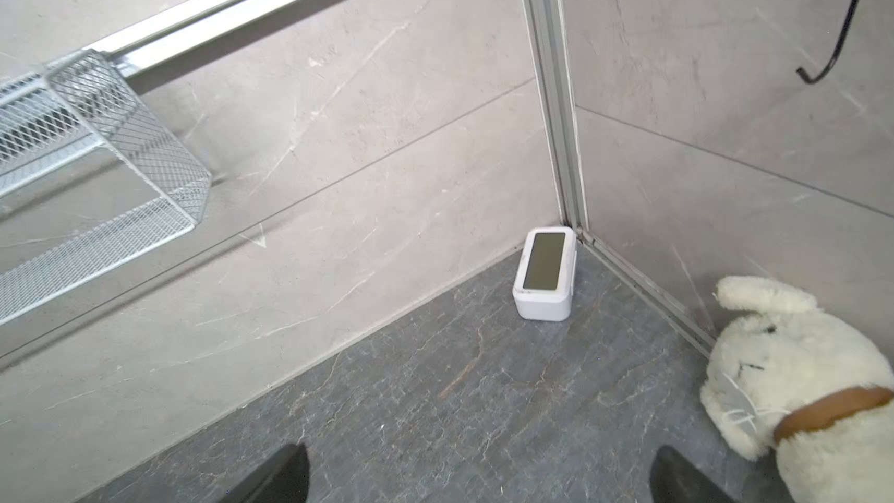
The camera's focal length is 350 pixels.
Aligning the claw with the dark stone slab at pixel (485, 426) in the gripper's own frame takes 1.0 centimeters right and 25.6 centimeters down.
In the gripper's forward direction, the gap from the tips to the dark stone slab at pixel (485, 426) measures 22.1 centimeters.
